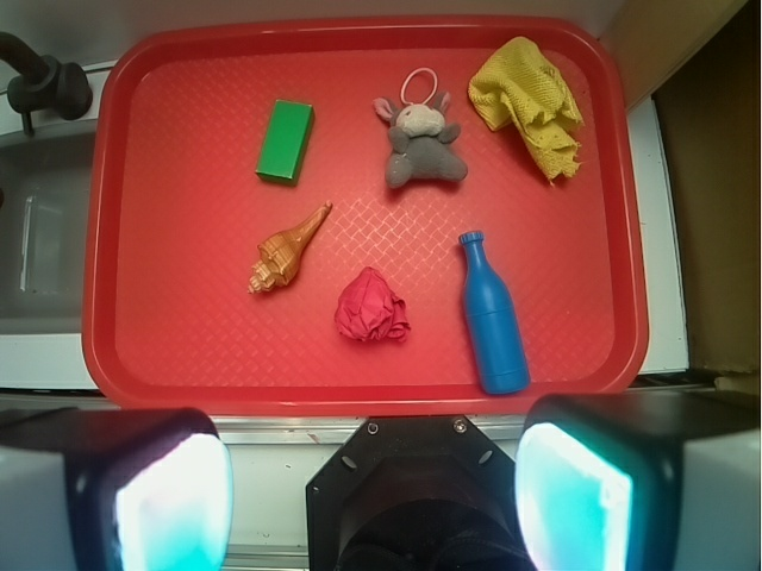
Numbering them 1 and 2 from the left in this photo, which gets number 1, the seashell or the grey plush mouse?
the seashell

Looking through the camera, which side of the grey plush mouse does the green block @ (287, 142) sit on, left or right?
left

